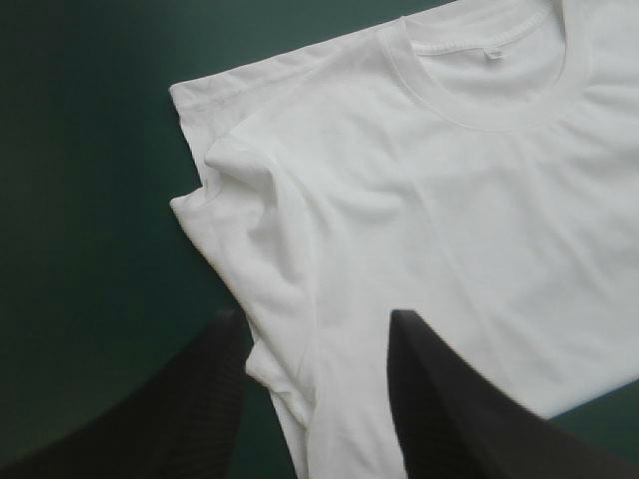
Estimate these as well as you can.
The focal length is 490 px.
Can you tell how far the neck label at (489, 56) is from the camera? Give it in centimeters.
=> 41.0 cm.
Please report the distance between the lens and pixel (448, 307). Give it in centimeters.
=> 35.7 cm.
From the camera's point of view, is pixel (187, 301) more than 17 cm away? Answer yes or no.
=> Yes.
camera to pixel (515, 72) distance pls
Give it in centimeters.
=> 41.2 cm.
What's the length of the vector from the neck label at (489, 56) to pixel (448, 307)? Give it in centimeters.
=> 21.1 cm.
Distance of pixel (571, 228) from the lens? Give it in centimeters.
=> 37.7 cm.
